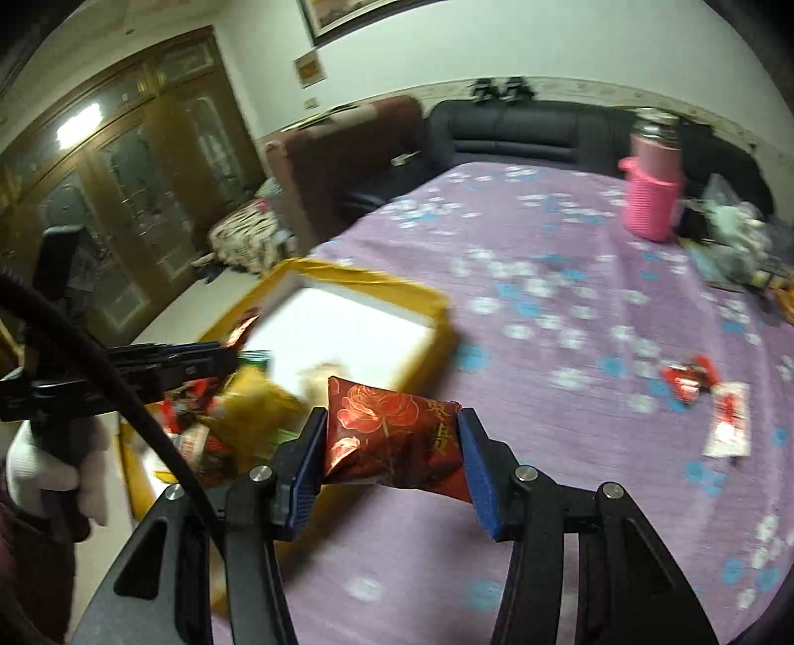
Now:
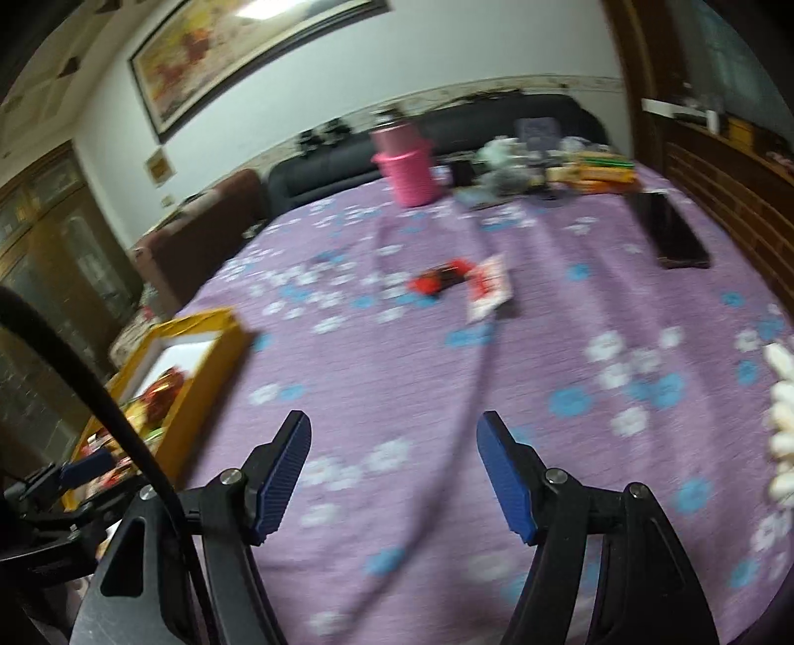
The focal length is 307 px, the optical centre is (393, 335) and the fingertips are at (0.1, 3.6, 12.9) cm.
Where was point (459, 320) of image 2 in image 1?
[700, 447]
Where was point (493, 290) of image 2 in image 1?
[736, 428]
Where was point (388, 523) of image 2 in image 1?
out of view
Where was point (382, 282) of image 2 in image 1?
[634, 345]
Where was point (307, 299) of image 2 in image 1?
[539, 320]
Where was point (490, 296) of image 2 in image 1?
[731, 434]
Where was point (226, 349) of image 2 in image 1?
[435, 356]
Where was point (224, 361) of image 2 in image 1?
[427, 372]
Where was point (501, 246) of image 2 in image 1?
[736, 360]
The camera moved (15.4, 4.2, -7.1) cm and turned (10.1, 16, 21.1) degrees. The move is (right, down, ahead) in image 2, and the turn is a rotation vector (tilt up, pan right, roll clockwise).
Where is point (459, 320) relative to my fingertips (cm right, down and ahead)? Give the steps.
In image 1: (700, 447)
Lens distortion: too large to triangulate
Depth ≈ 25.3 cm
Right of the camera = (x - centre x) * depth / focal length = (459 - 393) * 25.3 / 307 = 5.4 cm
Down from the camera = (y - centre y) * depth / focal length = (320 - 335) * 25.3 / 307 = -1.2 cm
From the fingertips = (right, down, depth) - fingertips = (5.4, -1.2, 25.3) - (0.1, 3.6, 12.9) = (5.3, -4.8, 12.4) cm
Between the fingers? no
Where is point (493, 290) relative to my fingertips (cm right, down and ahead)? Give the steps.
In image 1: (736, 428)
Lens distortion: too large to triangulate
Depth ≈ 23.7 cm
Right of the camera ≈ 8.1 cm
Down from the camera ≈ -3.7 cm
From the fingertips = (right, down, depth) - fingertips = (8.1, -3.7, 23.7) - (0.1, 3.6, 12.9) = (8.0, -7.3, 10.8) cm
Between the fingers? no
